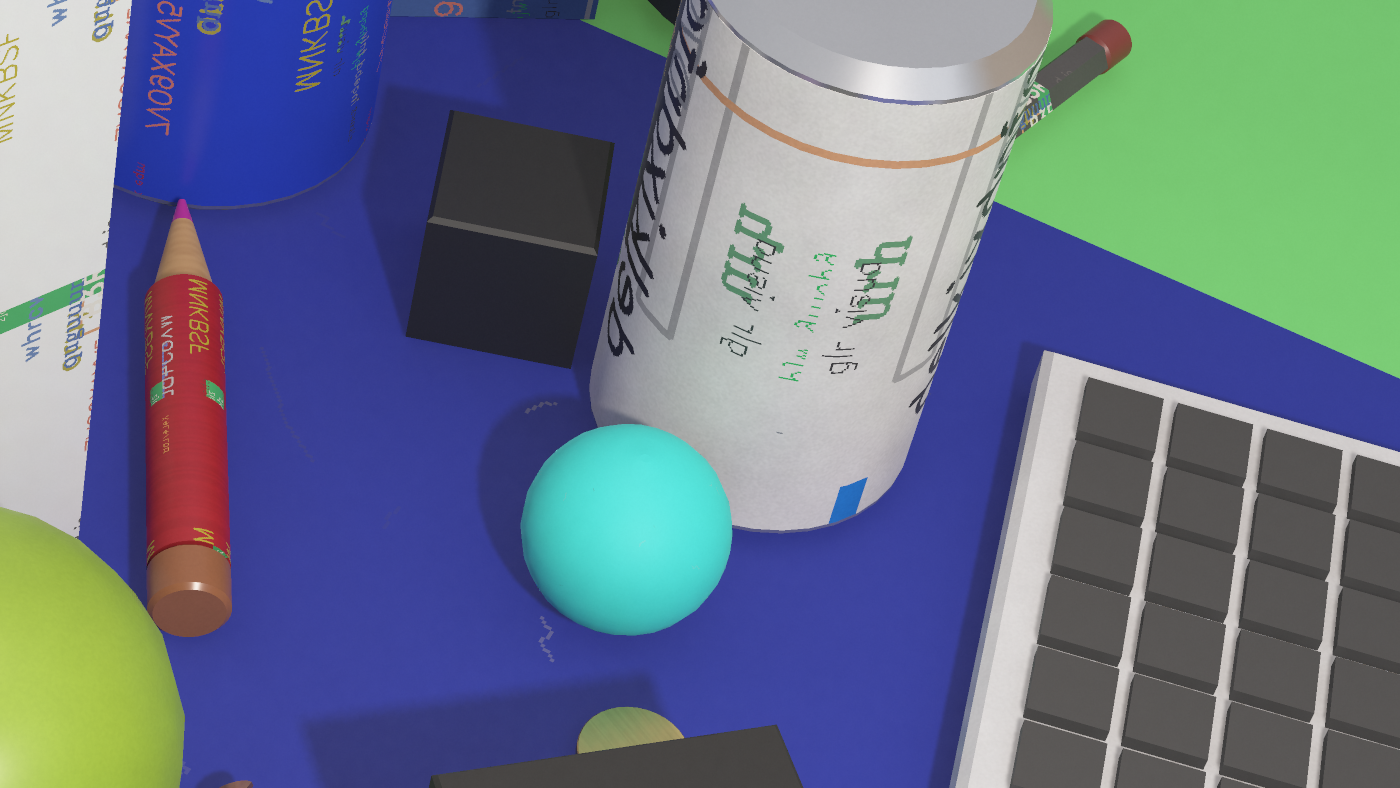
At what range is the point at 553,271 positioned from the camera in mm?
698

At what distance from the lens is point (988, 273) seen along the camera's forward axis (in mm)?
762

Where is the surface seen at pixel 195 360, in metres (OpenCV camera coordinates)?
(-0.097, -0.006, 0.678)

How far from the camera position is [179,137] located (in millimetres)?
710

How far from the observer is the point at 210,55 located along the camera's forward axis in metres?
0.69

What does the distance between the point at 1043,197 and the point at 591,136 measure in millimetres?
102

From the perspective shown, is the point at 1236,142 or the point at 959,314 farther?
the point at 1236,142

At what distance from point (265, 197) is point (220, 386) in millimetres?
62

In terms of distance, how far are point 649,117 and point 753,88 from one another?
159 millimetres

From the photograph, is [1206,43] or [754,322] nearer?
[754,322]

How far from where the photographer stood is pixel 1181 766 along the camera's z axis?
65.2cm

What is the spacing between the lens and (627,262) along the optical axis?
67.5cm

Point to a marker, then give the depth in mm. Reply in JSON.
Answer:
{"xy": [186, 441], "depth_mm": 663}

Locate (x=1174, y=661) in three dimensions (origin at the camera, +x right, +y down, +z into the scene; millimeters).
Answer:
(90, 51, 670)

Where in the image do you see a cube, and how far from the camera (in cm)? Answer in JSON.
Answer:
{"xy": [511, 239], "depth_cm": 69.3}

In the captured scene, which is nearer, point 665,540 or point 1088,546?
point 665,540

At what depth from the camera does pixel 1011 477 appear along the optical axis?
28.37 inches

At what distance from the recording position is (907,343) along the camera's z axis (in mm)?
663

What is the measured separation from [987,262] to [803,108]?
0.516 feet
